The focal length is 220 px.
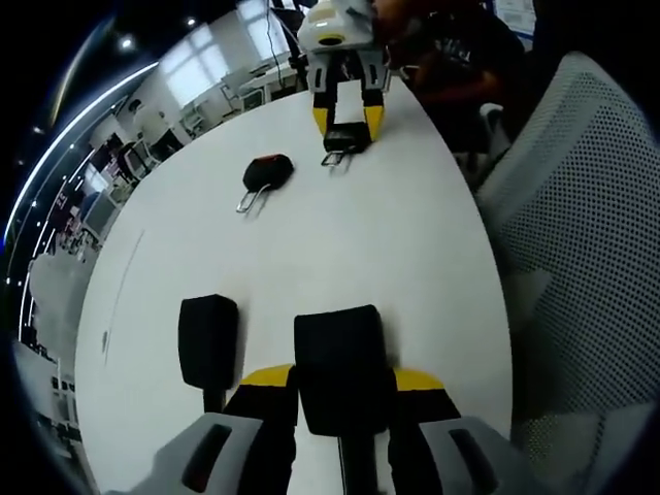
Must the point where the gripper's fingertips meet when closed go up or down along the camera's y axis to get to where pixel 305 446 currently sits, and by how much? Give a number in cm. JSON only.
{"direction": "down", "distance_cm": 6.2}

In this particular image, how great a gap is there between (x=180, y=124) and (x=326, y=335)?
4.095 m

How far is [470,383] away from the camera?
4.03 inches

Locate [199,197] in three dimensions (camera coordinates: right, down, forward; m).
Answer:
(-0.218, -0.102, 0.279)

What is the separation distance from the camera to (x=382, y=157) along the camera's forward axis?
21.5 cm

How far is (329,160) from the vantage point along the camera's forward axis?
0.762 feet

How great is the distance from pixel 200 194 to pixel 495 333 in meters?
0.398

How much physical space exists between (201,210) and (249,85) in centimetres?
179.5

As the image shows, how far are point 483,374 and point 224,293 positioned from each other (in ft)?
0.699

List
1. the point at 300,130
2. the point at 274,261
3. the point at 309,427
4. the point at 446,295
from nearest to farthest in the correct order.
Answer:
the point at 309,427 < the point at 446,295 < the point at 274,261 < the point at 300,130

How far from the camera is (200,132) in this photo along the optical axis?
9.034 ft

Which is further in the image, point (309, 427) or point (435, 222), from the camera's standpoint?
point (435, 222)

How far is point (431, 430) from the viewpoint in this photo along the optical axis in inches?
1.91

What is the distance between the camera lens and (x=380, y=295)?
5.73 inches

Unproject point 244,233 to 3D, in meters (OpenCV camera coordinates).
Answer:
(-0.097, -0.030, 0.206)

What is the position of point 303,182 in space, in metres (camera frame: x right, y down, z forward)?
(-0.039, -0.088, 0.223)

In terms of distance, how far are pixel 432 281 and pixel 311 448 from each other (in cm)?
14.1

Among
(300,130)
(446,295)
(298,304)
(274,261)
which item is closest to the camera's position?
(446,295)

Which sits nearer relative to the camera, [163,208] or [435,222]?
[435,222]

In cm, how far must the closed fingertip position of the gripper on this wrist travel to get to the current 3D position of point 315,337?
2.5

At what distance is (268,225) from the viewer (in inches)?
8.01

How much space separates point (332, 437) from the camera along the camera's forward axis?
0.106m

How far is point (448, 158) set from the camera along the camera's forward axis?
0.194 metres

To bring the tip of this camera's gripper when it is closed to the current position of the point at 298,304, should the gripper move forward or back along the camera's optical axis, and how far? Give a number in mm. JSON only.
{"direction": "forward", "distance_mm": 40}

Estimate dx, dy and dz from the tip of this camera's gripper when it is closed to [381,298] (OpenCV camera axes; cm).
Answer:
(2.4, -3.5, 2.9)

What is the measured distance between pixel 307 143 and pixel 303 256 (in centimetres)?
18.3

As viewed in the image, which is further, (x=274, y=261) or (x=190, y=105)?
(x=190, y=105)
